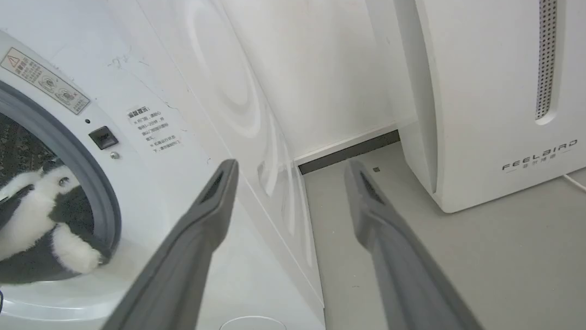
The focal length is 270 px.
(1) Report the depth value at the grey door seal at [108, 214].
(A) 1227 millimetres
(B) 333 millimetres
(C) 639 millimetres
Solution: (B)
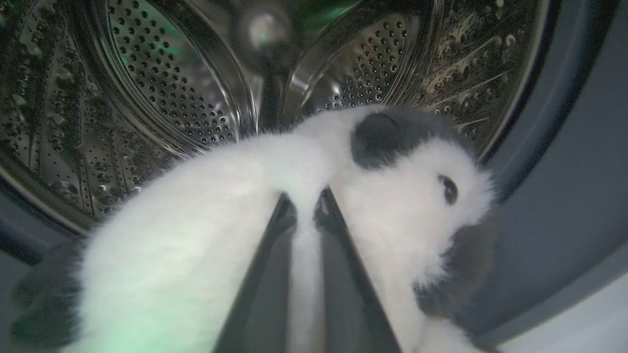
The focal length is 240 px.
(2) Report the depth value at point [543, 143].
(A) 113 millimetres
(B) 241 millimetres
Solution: (A)
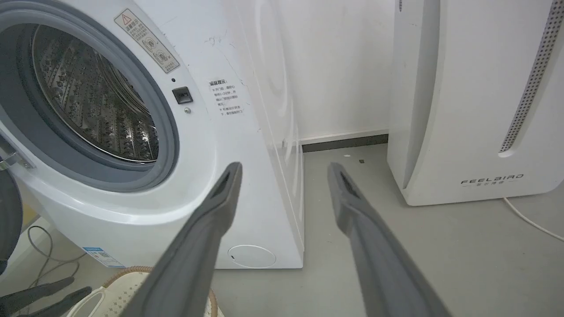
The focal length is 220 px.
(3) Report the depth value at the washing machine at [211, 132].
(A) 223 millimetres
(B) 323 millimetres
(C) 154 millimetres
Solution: (B)
